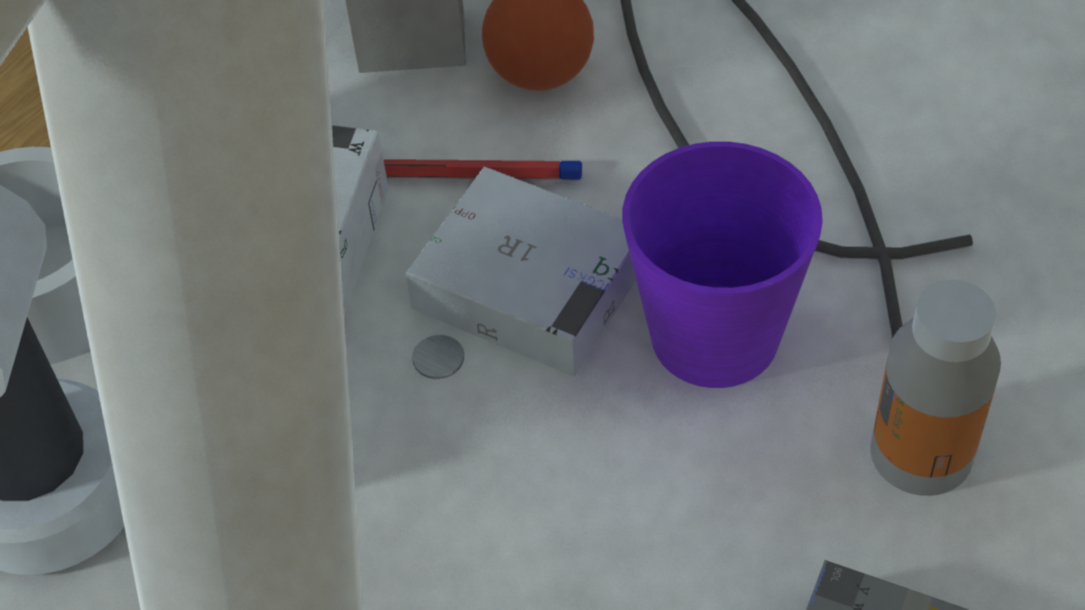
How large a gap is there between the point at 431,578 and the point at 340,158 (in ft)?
0.680

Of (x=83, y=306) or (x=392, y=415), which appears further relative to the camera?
(x=392, y=415)

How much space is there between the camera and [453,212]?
2.577 feet

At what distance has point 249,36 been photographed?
335mm

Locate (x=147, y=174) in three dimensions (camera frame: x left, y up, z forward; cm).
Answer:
(8.1, 2.7, 34.9)

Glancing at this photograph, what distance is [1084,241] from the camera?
793 millimetres

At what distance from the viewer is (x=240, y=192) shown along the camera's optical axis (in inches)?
14.00

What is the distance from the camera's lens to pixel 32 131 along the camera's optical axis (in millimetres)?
1813

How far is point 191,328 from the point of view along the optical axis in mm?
375

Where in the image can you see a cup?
(720, 243)

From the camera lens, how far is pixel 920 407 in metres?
0.667

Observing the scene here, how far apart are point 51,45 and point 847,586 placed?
422 mm

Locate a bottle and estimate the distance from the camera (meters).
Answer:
[937, 390], 0.657 meters

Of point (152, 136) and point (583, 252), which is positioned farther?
point (583, 252)

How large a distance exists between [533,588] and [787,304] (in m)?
0.158

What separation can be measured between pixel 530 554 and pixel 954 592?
174 mm

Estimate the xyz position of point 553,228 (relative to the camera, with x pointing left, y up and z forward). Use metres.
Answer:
(-0.005, 0.035, 0.777)

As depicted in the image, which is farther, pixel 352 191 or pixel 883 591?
pixel 352 191

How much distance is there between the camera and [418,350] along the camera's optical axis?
0.771 meters
